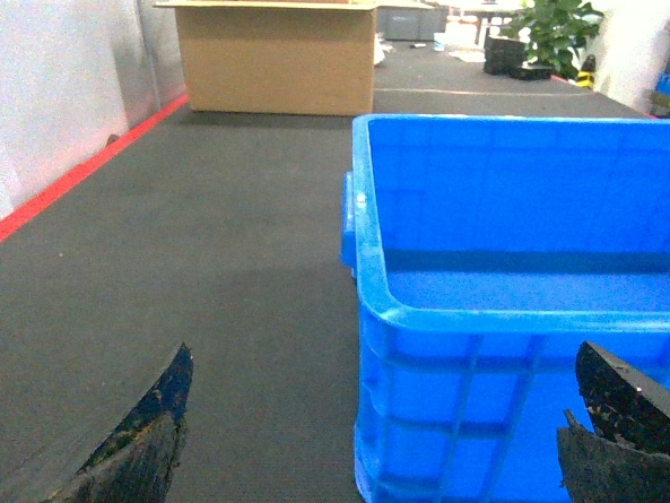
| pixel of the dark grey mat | x=201, y=259 |
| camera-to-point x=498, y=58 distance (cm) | 173.2 |
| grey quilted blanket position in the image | Grey quilted blanket not found. |
